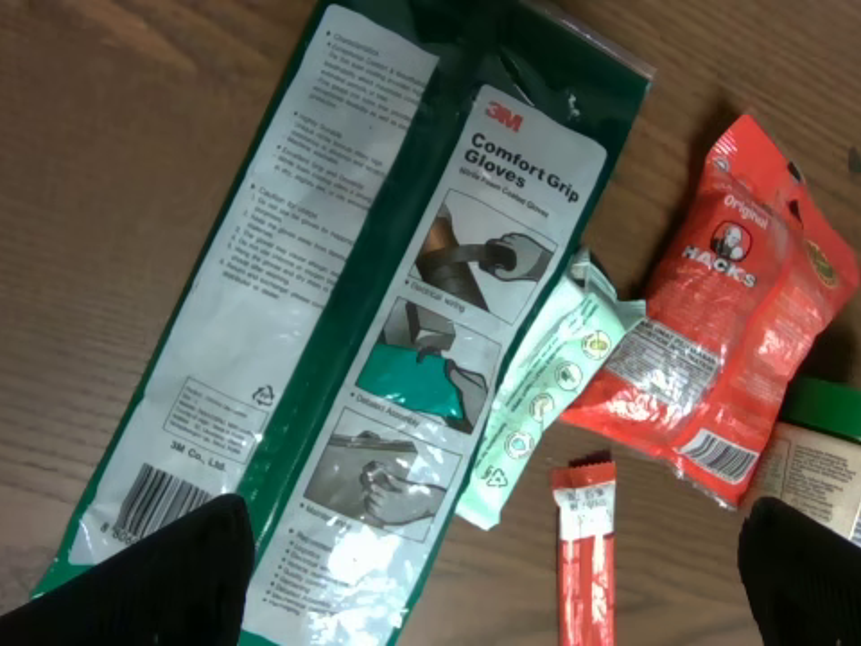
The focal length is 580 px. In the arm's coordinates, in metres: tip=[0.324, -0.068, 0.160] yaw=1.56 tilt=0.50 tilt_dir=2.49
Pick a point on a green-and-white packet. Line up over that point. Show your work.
Green-and-white packet: pixel (582, 323)
Where the gripper would land: (378, 388)
Gap right in the picture: about 0.088 m
Gap up in the picture: about 0.025 m
Picture right, in the arm's axes = (cos(yaw), sin(yaw)) = (cos(1.56), sin(1.56)) = (0.011, 1.000)
Picture up, in the arm's axes = (-sin(yaw), cos(yaw)) = (-1.000, 0.011)
Move = gap right * picture right + gap up * picture up = 0.088 * (0.011, 1.000) + 0.025 * (-1.000, 0.011) = (-0.024, 0.088) m
New position = tip + move = (0.324, -0.068) + (-0.024, 0.088) = (0.300, 0.020) m
Length of the move = sqrt((-0.024)^2 + 0.088^2) = 0.091 m
Lined up to begin with (within 0.02 m)? 0.091 >= 0.02, so no
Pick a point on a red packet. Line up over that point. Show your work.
Red packet: pixel (582, 483)
Where the gripper would land: (378, 388)
Gap right in the picture: about 0.101 m
Gap up in the picture: about -0.055 m
Picture right, in the arm's axes = (cos(yaw), sin(yaw)) = (cos(1.56), sin(1.56)) = (0.011, 1.000)
Picture up, in the arm's axes = (-sin(yaw), cos(yaw)) = (-1.000, 0.011)
Move = gap right * picture right + gap up * picture up = 0.101 * (0.011, 1.000) + (-0.055) * (-1.000, 0.011) = (0.056, 0.100) m
New position = tip + move = (0.324, -0.068) + (0.056, 0.100) = (0.380, 0.032) m
Length of the move = sqrt(0.056^2 + 0.100^2) = 0.115 m
Lined up to begin with (within 0.02 m)? 0.115 >= 0.02, so no
